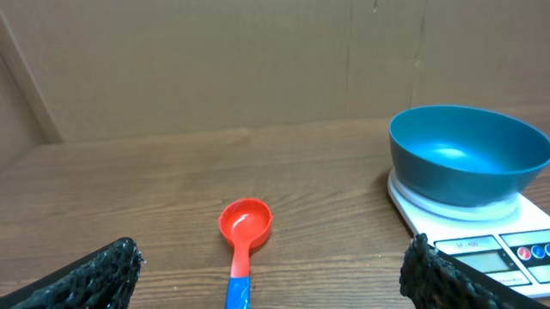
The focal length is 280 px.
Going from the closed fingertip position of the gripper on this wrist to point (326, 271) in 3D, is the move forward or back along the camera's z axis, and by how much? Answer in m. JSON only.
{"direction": "forward", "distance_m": 0.211}

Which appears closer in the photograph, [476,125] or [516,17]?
[476,125]

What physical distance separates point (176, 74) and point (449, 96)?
1.955 feet

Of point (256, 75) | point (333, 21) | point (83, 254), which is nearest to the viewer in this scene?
point (83, 254)

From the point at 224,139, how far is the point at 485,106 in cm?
59.0

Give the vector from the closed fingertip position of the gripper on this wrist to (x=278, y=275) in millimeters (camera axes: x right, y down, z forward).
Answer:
(3, 99, 211)

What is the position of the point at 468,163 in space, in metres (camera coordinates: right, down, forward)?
(0.265, 0.011, 0.380)

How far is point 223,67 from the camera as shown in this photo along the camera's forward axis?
1.878 ft

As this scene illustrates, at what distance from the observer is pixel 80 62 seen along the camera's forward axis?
1.831ft

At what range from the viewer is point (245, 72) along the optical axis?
0.58 m

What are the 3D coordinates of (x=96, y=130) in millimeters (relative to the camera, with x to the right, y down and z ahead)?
(-410, -58, 633)

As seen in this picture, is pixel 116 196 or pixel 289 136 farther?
pixel 289 136

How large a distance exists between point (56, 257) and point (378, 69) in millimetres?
630

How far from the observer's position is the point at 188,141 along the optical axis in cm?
60.1

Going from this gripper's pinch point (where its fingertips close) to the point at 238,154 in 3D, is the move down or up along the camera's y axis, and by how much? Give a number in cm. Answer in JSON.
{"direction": "up", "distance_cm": 3.5}

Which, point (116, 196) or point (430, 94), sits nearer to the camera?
point (116, 196)

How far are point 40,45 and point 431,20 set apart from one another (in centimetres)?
76.5

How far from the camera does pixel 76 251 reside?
35.9 cm

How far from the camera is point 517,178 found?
0.27 m

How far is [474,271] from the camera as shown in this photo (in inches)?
2.74

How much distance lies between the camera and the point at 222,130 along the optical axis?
0.63 metres

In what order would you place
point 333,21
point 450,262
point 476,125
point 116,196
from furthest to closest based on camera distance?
point 333,21 > point 116,196 > point 476,125 > point 450,262

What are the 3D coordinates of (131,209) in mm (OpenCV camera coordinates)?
(-221, 82, 423)

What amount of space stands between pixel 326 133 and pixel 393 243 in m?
0.29

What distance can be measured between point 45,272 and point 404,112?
1.660ft

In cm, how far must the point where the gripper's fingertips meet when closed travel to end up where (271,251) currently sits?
25.4

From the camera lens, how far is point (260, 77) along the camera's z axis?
58.5 centimetres
